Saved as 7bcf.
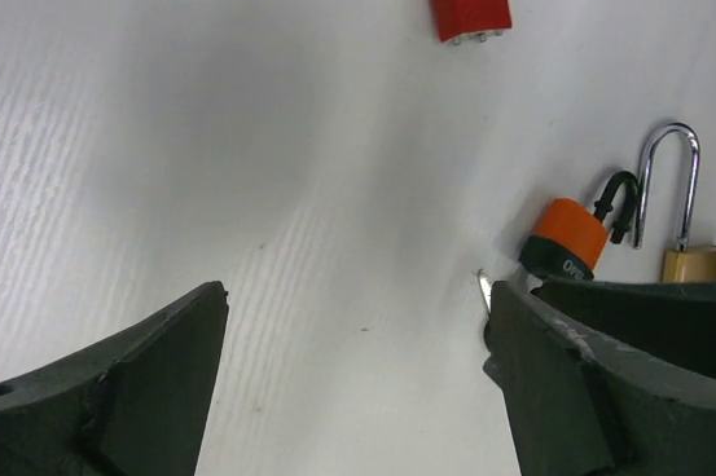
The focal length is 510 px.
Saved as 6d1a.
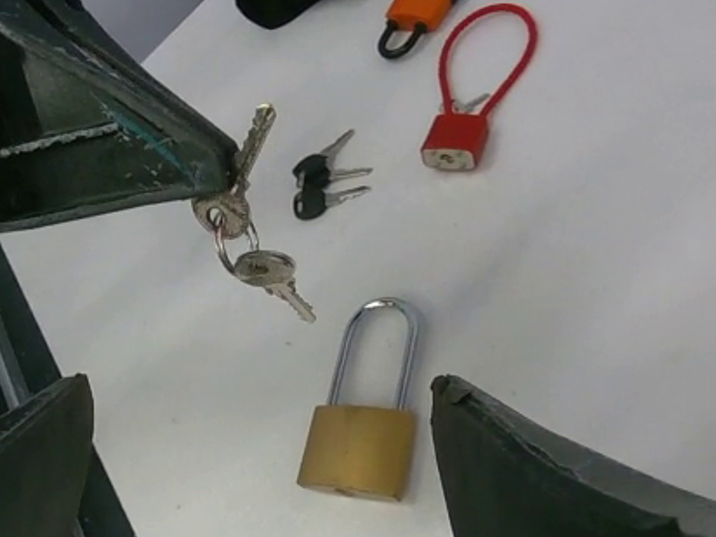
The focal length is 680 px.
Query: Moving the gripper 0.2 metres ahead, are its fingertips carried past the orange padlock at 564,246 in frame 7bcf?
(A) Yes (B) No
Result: A
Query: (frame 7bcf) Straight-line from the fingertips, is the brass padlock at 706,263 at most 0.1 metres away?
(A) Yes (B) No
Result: B
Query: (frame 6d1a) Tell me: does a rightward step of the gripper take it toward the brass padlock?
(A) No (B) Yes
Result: B
